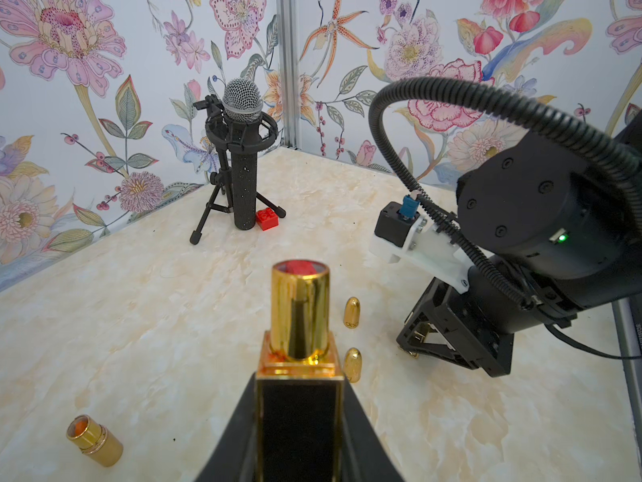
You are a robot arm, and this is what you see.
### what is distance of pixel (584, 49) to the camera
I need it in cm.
I'd estimate 46.3cm.

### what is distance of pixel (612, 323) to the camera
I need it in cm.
I'd estimate 36.1cm.

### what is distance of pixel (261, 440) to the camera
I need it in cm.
I'd estimate 7.3cm.

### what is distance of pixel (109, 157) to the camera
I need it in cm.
I'd estimate 46.1cm.

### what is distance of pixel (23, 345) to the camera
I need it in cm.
I'd estimate 30.4cm.

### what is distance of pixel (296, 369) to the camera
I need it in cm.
I'd estimate 7.4cm.

